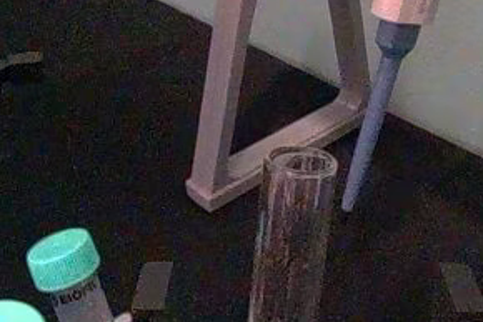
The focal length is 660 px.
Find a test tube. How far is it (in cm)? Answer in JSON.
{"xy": [300, 174], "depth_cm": 15.3}
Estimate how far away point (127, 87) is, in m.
0.556
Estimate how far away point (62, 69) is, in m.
0.589
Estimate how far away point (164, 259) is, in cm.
38.0
